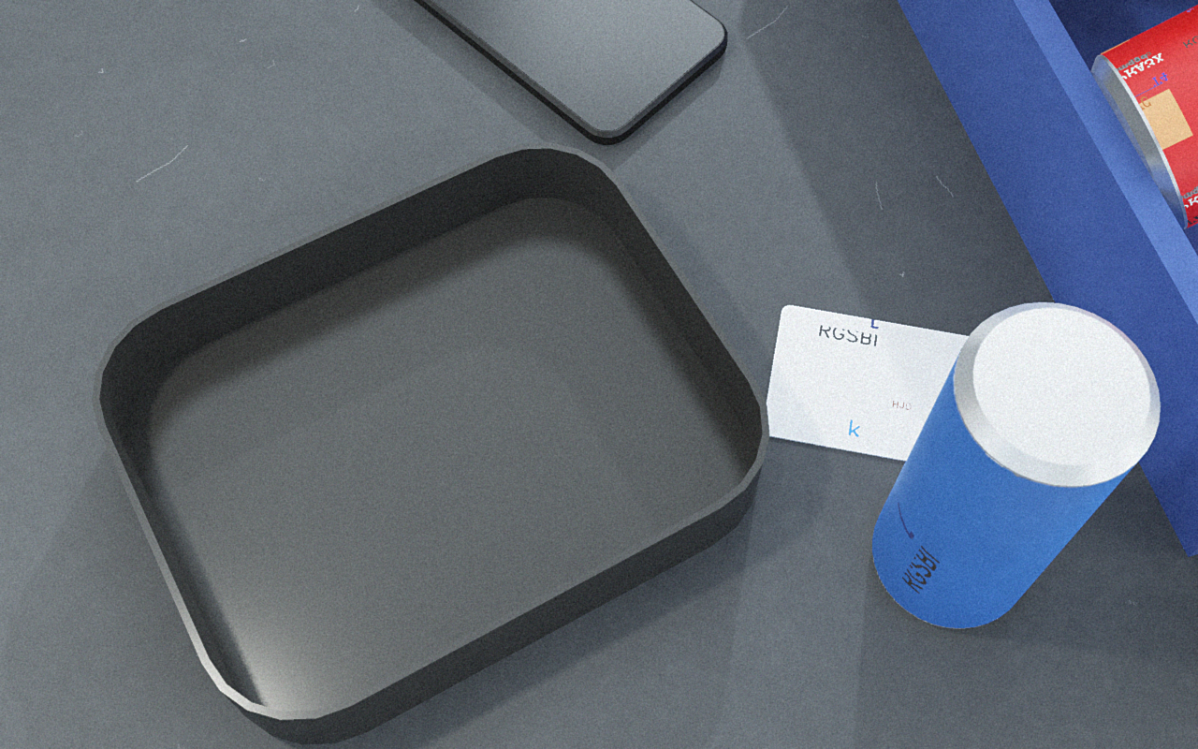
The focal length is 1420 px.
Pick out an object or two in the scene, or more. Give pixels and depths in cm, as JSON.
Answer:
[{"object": "tray", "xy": [427, 438], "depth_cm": 50.3}, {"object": "can", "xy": [1013, 461], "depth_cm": 36.0}]

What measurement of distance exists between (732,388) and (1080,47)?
221 mm

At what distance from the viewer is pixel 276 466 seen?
19.63 inches

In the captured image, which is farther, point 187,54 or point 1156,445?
point 187,54

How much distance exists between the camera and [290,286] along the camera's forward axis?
51.8cm

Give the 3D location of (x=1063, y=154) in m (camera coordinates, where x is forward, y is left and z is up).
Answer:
(0.494, -0.161, 0.076)

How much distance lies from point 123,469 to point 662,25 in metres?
0.275

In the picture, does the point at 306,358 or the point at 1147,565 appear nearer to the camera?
the point at 1147,565

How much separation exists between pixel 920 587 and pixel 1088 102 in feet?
0.568

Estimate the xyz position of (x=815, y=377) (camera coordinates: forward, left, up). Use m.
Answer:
(0.516, -0.079, -0.001)

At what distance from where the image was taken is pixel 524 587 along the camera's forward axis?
0.479m

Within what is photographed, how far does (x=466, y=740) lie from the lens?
459mm

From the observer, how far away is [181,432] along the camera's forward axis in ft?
1.655

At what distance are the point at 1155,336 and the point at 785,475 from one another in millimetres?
131

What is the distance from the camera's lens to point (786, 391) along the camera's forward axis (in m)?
0.514

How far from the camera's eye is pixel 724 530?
0.484m

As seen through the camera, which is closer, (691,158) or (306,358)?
(306,358)

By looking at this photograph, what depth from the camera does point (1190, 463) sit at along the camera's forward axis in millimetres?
469
